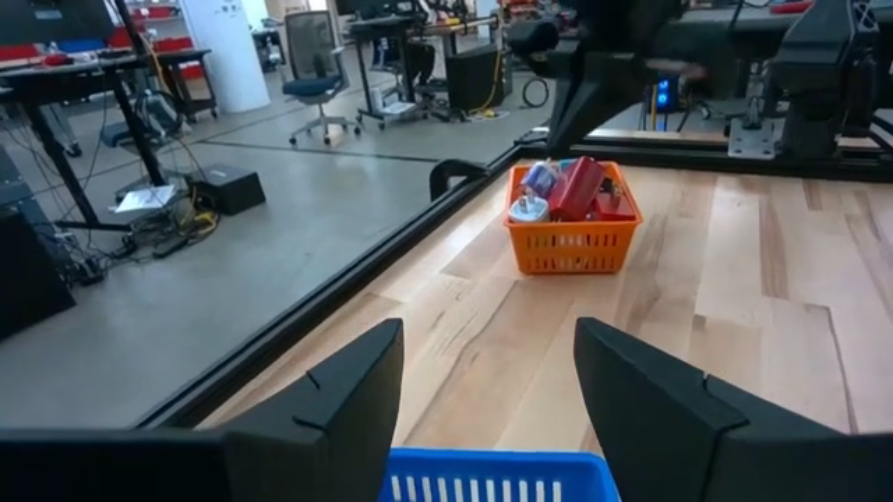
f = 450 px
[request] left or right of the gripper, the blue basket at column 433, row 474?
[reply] Left.
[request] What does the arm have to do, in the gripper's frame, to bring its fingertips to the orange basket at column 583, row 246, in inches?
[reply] 4.0 inches to the right, then 2.7 inches down, then 10.5 inches forward.
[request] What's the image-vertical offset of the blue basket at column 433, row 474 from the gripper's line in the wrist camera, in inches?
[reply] 4.0 inches down.
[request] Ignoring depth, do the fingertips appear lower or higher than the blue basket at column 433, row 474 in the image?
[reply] Higher.
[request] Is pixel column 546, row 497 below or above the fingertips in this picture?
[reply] Below.
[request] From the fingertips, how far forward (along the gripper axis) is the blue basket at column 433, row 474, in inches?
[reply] 2.2 inches.
